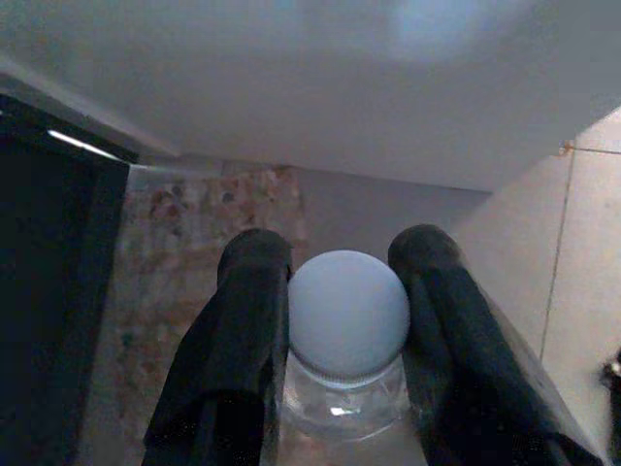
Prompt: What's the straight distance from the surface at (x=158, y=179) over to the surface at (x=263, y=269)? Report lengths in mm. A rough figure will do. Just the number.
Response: 747

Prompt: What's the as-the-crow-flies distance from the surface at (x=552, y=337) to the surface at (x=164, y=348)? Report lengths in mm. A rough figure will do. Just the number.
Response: 659

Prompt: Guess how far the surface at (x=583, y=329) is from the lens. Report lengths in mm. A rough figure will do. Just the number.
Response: 586

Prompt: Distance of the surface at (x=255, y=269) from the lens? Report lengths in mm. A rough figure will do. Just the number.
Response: 77

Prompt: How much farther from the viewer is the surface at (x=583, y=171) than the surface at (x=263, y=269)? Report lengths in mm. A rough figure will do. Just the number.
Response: 541

